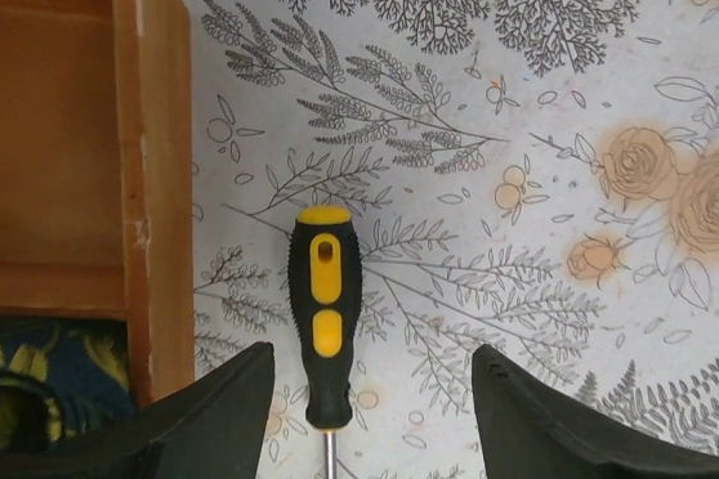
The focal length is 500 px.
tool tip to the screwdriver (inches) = 1.5
